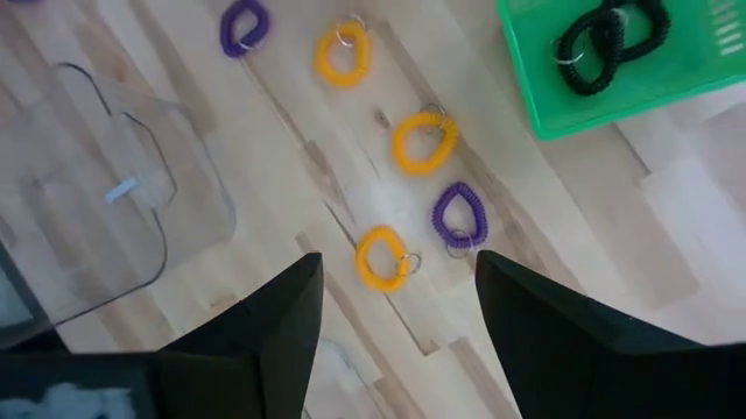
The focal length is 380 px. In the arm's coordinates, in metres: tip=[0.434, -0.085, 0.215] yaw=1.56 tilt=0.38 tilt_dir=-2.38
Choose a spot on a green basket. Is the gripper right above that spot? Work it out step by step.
Green basket: at (695, 65)
Where the gripper would land: (453, 206)
Error right in the picture ≈ 0.168 m
Error up in the picture ≈ 0.105 m
Picture right, in the arm's axes = (cos(yaw), sin(yaw)) = (cos(1.56), sin(1.56)) = (0.011, 1.000)
Picture up, in the arm's axes = (-sin(yaw), cos(yaw)) = (-1.000, 0.011)
Move = error right × picture right + error up × picture up = 0.168 × (0.011, 1.000) + 0.105 × (-1.000, 0.011) = (-0.103, 0.169) m
New position = tip + move = (0.434, -0.085) + (-0.103, 0.169) = (0.331, 0.084) m
Length of the move = √((-0.103)² + 0.169²) = 0.198 m
Lined up (within 0.02 m)? 0.198 ≥ 0.02, so no
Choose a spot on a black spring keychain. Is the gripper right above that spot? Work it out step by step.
Black spring keychain: at (604, 23)
Where the gripper would land: (453, 206)
Error right in the picture ≈ 0.104 m
Error up in the picture ≈ 0.134 m
Picture right, in the arm's axes = (cos(yaw), sin(yaw)) = (cos(1.56), sin(1.56)) = (0.011, 1.000)
Picture up, in the arm's axes = (-sin(yaw), cos(yaw)) = (-1.000, 0.011)
Move = error right × picture right + error up × picture up = 0.104 × (0.011, 1.000) + 0.134 × (-1.000, 0.011) = (-0.133, 0.105) m
New position = tip + move = (0.434, -0.085) + (-0.133, 0.105) = (0.301, 0.020) m
Length of the move = √((-0.133)² + 0.105²) = 0.169 m
Lined up (within 0.02 m)? 0.169 ≥ 0.02, so no
